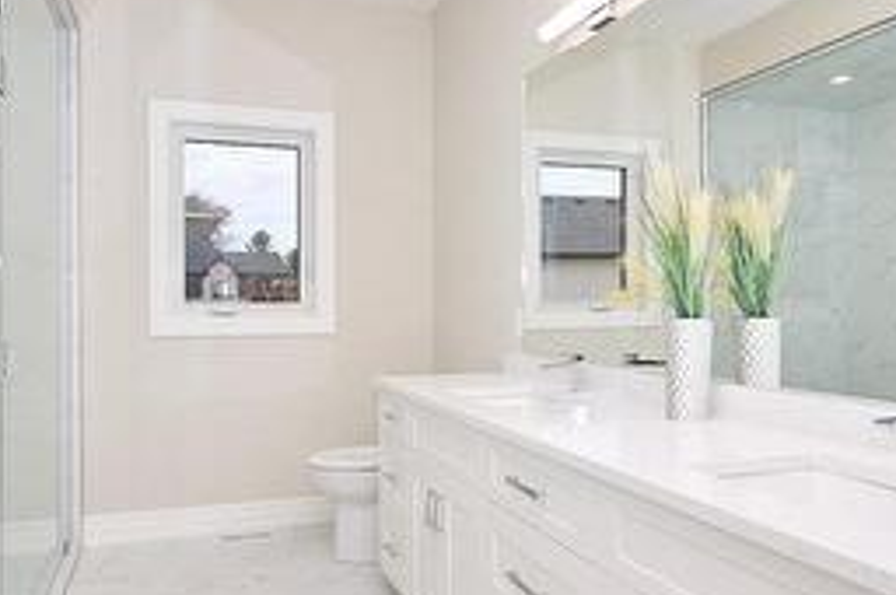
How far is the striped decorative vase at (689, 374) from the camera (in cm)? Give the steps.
Opposite edges: (690, 317), (687, 420)
True span ≈ 24.7 cm
Apparent span = √((690 - 687)² + (420 - 317)²) = 103 px
Focal length ≈ 780 px
Distance from the camera = focal length · true span / apparent span = 780 · 24.7 / 103 = 187.0 cm
